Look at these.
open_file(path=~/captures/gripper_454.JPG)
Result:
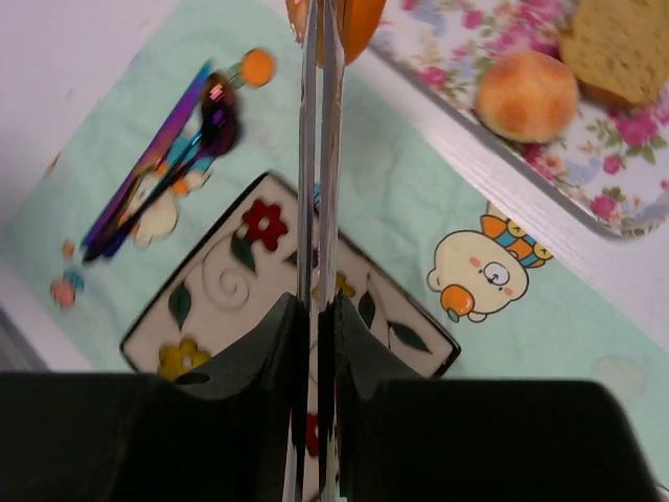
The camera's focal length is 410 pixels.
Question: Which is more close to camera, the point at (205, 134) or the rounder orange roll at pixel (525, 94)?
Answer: The rounder orange roll at pixel (525, 94)

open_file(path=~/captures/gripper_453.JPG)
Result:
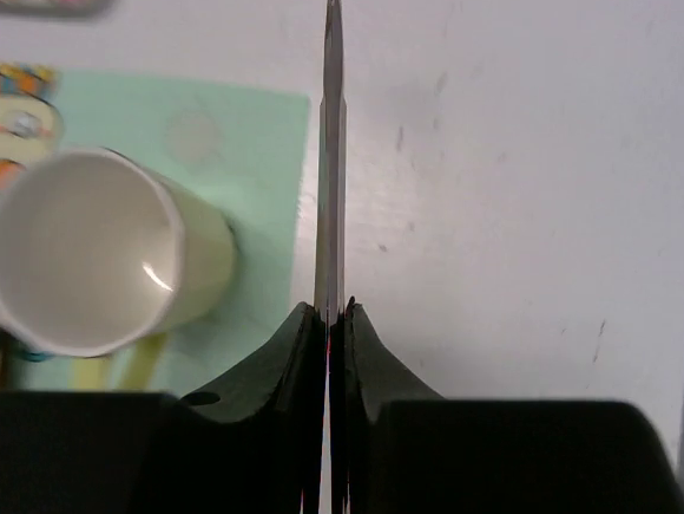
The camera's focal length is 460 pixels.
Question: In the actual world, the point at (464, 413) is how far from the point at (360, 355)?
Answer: 6.8 cm

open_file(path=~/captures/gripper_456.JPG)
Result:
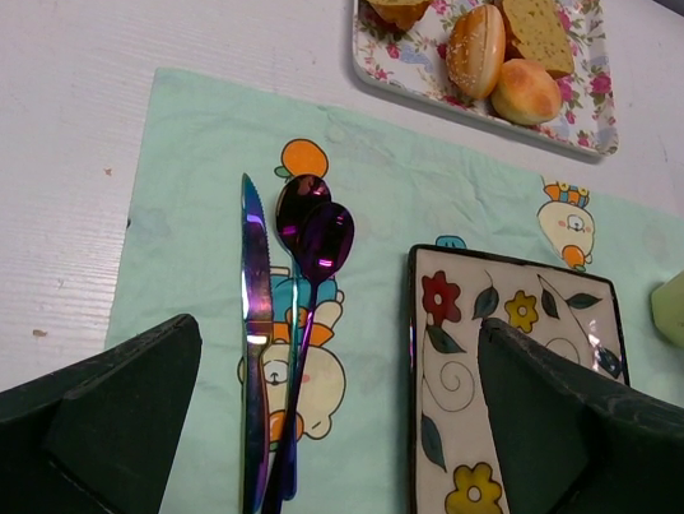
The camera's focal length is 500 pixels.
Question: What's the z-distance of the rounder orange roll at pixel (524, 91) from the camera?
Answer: 43.1 cm

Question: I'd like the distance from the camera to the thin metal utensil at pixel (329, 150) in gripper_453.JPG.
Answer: 30.4 cm

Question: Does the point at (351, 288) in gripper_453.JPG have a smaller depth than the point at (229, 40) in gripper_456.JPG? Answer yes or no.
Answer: Yes

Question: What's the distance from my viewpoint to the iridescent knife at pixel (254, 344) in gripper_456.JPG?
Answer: 32.1 cm

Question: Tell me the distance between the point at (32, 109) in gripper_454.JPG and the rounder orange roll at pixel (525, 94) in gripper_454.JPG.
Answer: 46.6 cm

